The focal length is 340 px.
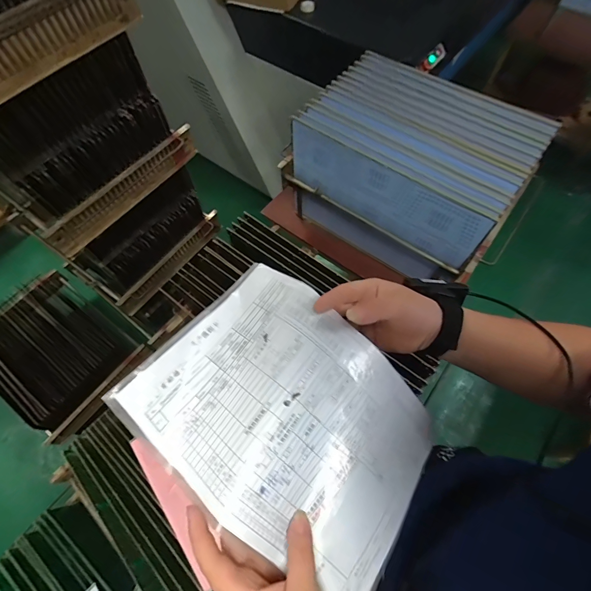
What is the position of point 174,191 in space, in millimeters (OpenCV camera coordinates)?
(-345, -294, 966)

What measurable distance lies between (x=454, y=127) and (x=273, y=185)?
0.97m

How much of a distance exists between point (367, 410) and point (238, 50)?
1.53 m

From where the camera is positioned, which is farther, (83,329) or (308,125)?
(83,329)

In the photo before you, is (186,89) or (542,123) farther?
(186,89)

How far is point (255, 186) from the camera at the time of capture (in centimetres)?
171.5

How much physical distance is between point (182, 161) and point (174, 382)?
74.7 cm

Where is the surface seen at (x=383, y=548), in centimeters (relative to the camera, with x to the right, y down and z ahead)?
(7.9, 22.6, 30.4)

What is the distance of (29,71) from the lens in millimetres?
551

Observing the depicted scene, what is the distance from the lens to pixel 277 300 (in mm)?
360

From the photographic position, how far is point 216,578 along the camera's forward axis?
25.5 centimetres

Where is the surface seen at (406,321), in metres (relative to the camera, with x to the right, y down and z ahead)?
(0.113, 0.026, 0.347)

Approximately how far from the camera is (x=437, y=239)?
2.568ft

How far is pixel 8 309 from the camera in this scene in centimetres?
125.2

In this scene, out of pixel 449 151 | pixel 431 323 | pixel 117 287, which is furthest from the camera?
pixel 117 287

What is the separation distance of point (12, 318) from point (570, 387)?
1.56 m

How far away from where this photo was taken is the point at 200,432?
1.025 ft

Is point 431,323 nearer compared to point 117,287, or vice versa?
point 431,323

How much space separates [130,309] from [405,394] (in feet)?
3.02

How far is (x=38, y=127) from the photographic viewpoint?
61.0 cm

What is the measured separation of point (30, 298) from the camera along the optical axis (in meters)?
1.24

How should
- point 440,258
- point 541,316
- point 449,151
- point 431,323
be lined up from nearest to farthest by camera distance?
point 431,323, point 449,151, point 440,258, point 541,316

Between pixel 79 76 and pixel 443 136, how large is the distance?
74.0cm
